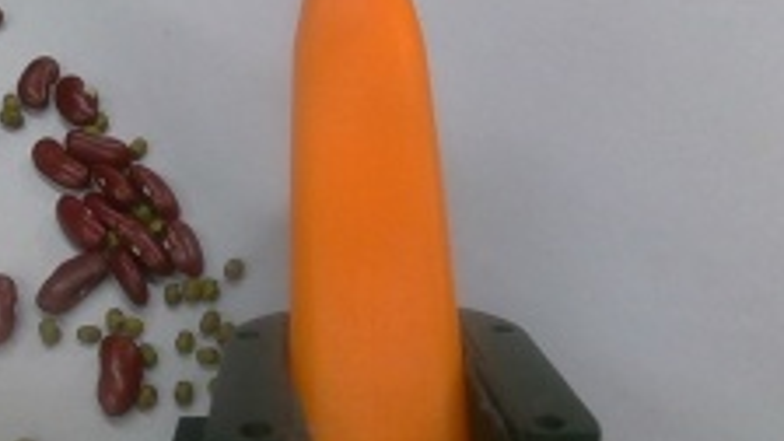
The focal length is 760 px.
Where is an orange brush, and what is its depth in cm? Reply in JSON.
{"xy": [383, 260], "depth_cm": 8.5}
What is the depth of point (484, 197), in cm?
19.1
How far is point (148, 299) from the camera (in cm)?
16.9
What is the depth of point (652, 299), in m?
0.183
